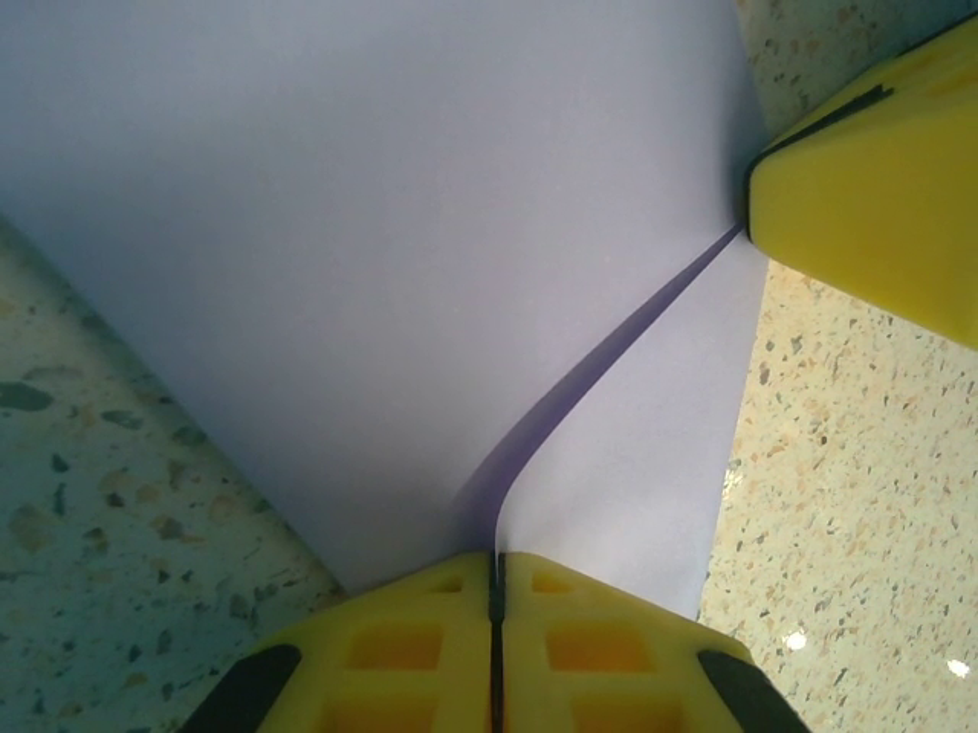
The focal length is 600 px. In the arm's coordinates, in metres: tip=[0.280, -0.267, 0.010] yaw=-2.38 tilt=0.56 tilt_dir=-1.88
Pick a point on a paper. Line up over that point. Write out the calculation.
Paper: pixel (361, 220)
Spot straight below the gripper: (492, 578)
Error right in the picture ≈ -0.018 m
Error up in the picture ≈ 0.055 m
Picture right, in the arm's axes = (cos(yaw), sin(yaw)) = (cos(-2.38), sin(-2.38)) = (-0.724, -0.690)
Picture up, in the arm's axes = (-sin(yaw), cos(yaw)) = (0.690, -0.724)
Move = error right * picture right + error up * picture up = -0.018 * (-0.724, -0.690) + 0.055 * (0.690, -0.724) = (0.051, -0.027) m
Target = tip + move = (0.280, -0.267) + (0.051, -0.027) = (0.331, -0.294) m
Distance to move = sqrt(0.051^2 + (-0.027)^2) = 0.058 m
Lined up before moving (within 0.02 m)? 0.058 >= 0.02, so no
